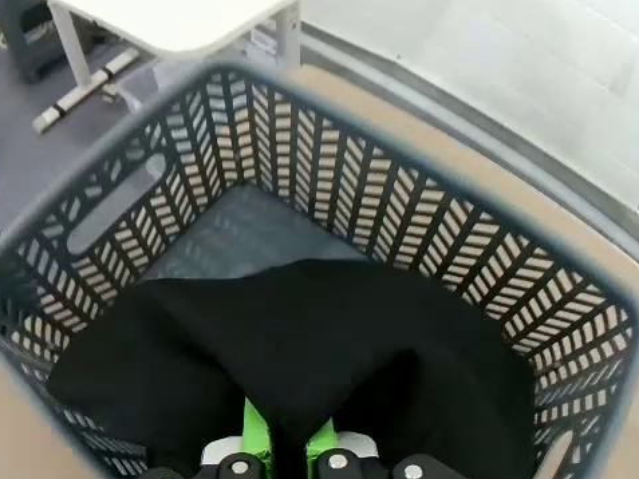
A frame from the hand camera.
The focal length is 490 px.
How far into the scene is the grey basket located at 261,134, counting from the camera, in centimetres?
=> That's 32.5 centimetres.
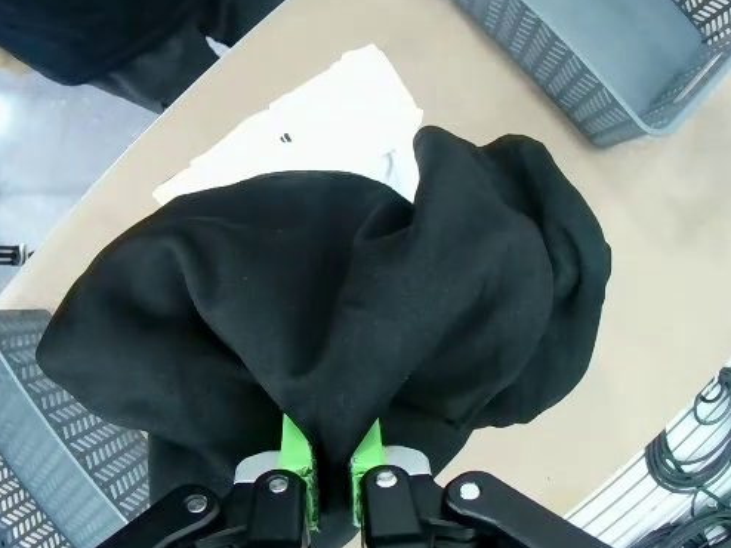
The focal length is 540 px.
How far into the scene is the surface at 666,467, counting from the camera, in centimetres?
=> That's 62.1 centimetres.
